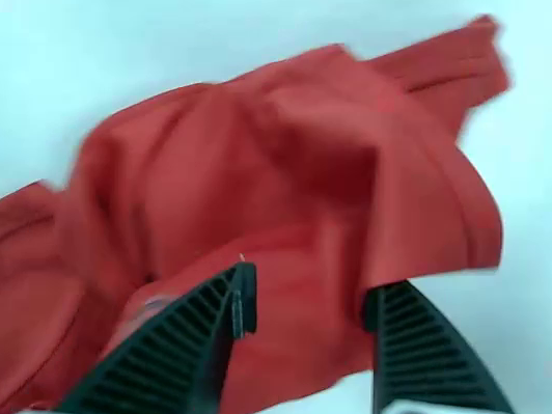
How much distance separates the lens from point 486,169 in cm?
21.7

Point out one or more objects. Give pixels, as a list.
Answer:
- red shirt (290, 161)

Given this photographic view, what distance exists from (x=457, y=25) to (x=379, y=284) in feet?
0.454

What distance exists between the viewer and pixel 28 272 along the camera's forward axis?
0.232 m

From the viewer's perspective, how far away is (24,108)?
0.727ft

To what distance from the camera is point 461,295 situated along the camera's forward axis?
233 millimetres

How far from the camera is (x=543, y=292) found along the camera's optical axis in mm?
230

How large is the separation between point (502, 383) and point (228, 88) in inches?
7.99

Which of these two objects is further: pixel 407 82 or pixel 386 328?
pixel 407 82

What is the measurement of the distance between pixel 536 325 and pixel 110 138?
0.224 m

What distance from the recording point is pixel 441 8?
0.660 feet

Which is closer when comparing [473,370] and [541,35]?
[473,370]

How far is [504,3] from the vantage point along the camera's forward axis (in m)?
0.199

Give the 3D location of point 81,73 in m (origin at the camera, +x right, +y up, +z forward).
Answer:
(-0.089, 0.061, 0.216)

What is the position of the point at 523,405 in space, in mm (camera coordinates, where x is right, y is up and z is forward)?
(130, -104, 245)

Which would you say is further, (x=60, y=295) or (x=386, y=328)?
(x=60, y=295)

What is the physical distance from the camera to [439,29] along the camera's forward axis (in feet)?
0.667

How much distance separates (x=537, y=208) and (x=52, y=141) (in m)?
0.231
